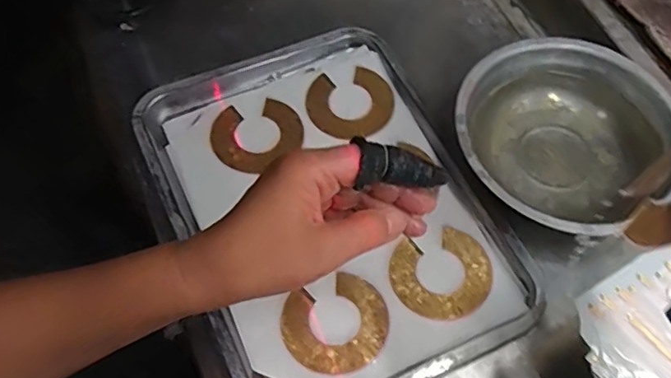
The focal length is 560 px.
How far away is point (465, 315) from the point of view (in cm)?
43.7

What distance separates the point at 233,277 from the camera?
282mm

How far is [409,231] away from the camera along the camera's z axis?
0.35 metres

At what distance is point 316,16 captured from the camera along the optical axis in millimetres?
694

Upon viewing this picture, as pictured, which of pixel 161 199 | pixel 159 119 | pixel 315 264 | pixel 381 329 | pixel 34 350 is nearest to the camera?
pixel 315 264

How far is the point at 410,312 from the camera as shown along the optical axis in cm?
44.0

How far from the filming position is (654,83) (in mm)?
508

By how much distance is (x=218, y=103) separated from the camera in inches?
21.77

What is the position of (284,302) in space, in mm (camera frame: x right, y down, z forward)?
(-41, 93, 447)

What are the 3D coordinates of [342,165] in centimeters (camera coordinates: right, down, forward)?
(0.4, -1.2, 29.7)

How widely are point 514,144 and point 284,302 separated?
26.6 centimetres

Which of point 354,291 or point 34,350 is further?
point 354,291

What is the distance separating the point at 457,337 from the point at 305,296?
12.6cm

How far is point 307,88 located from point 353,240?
0.983 feet

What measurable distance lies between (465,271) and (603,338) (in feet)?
0.40

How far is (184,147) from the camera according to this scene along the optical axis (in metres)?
0.54

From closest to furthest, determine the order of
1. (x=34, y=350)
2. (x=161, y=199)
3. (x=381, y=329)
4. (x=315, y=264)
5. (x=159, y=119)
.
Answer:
(x=315, y=264), (x=34, y=350), (x=381, y=329), (x=161, y=199), (x=159, y=119)

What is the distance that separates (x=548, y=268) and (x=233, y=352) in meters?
0.27

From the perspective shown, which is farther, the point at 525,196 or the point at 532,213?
the point at 525,196

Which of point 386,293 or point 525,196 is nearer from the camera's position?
point 386,293

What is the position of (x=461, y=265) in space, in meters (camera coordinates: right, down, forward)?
(0.108, 0.065, 0.463)

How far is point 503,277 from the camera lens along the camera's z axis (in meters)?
0.45
